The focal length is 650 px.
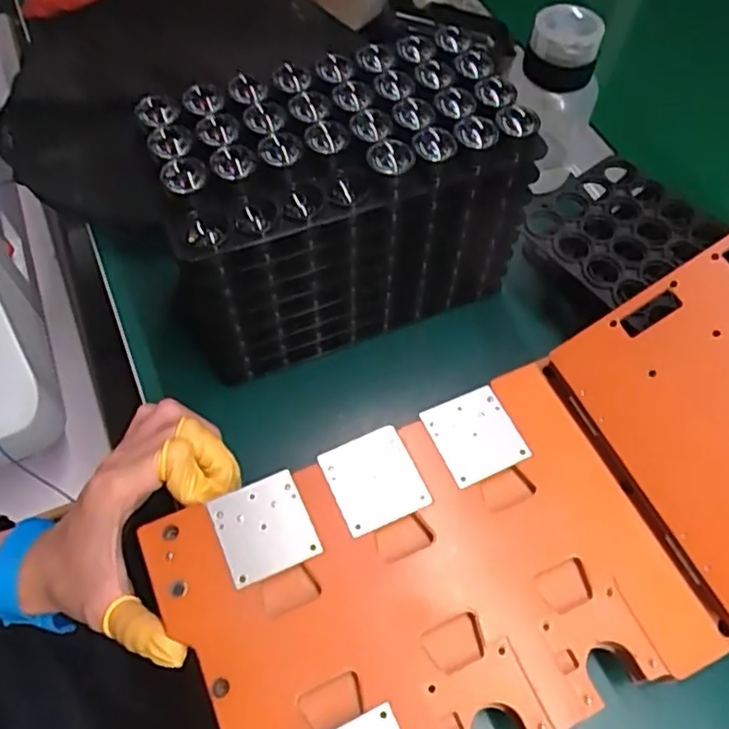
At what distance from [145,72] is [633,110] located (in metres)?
0.883

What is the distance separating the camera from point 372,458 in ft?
1.128

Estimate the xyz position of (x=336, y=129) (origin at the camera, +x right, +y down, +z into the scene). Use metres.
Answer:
(-0.014, -0.115, 0.323)

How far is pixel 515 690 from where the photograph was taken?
285mm

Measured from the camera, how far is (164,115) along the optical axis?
0.325 meters

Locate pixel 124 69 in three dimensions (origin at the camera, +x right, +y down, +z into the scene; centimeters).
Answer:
(-18.0, -22.2, 50.1)

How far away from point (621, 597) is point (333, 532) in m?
0.143

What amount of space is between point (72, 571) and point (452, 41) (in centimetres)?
34.6

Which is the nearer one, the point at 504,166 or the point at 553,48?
the point at 504,166

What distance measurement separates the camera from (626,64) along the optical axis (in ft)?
3.352

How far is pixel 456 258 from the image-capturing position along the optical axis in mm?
390

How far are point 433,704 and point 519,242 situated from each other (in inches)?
10.43

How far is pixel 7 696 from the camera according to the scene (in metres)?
0.492

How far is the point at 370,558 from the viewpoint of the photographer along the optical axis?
1.049ft

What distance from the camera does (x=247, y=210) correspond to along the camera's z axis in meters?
0.311

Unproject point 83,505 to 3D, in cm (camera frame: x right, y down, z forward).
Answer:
(-14.5, 7.3, 34.1)

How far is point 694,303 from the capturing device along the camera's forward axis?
12.97 inches

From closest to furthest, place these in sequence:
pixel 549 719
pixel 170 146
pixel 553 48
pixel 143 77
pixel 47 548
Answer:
pixel 549 719
pixel 170 146
pixel 47 548
pixel 553 48
pixel 143 77

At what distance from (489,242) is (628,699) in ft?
0.846

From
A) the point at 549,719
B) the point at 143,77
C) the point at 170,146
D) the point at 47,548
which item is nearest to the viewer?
the point at 549,719

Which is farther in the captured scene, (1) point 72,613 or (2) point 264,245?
(1) point 72,613

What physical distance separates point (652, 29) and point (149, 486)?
95.9 cm

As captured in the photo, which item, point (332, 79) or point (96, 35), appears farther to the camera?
point (96, 35)
